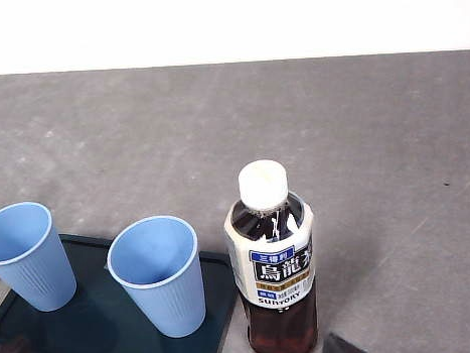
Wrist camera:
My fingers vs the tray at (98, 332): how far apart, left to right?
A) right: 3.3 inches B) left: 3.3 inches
B
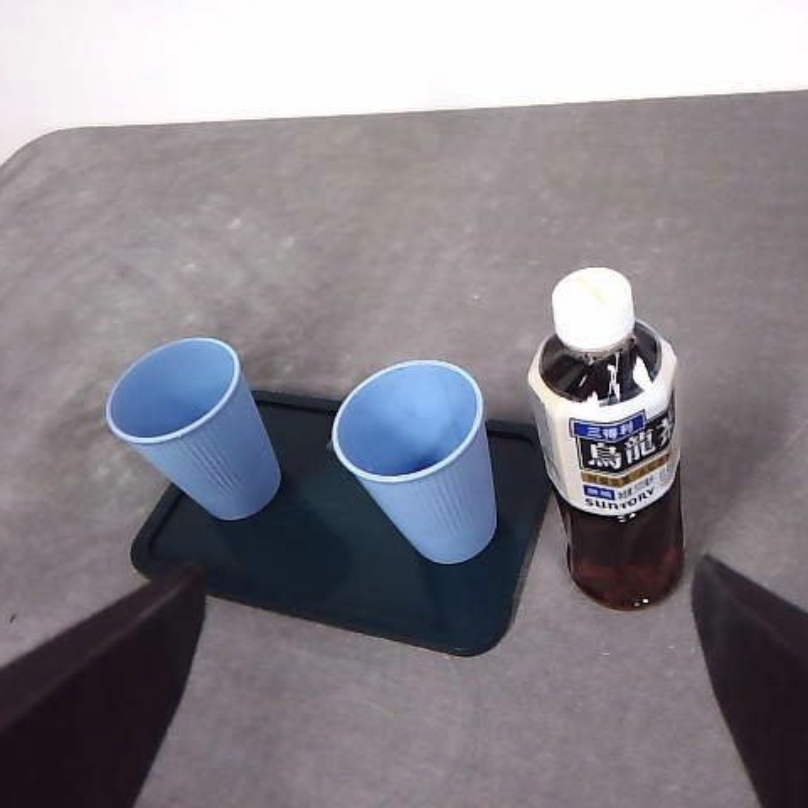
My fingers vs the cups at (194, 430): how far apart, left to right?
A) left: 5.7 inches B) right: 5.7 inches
A
